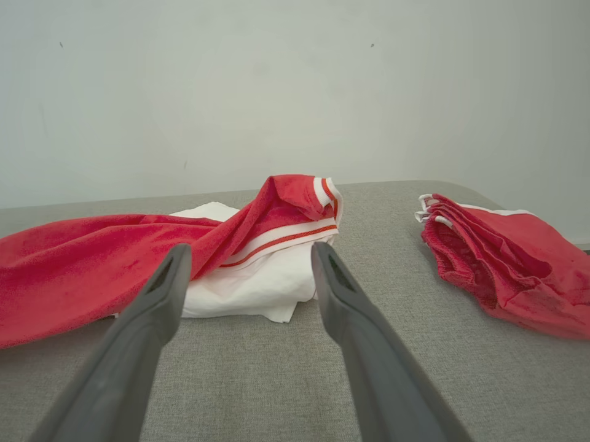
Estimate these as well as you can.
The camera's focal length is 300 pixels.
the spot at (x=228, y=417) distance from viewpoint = 0.172 m
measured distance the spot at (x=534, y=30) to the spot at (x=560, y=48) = 0.071 m
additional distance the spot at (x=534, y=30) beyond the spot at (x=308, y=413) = 0.436 m
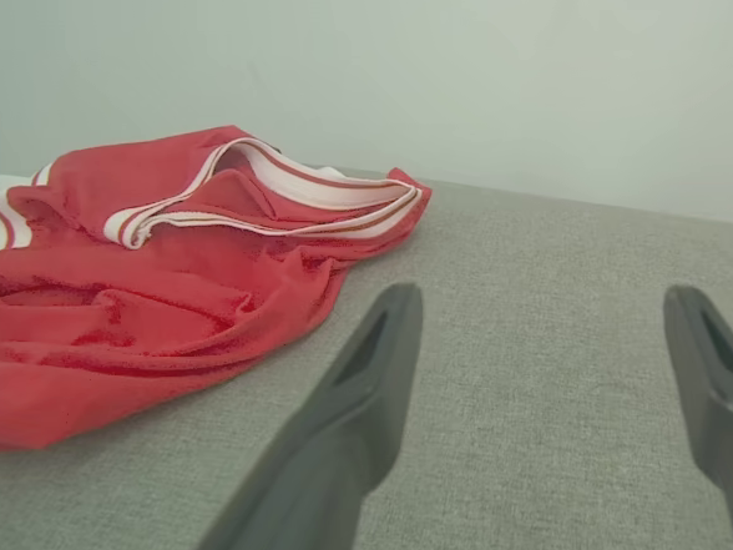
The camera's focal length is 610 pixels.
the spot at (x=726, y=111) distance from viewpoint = 0.558 m
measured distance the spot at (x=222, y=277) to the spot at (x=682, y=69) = 0.492 m
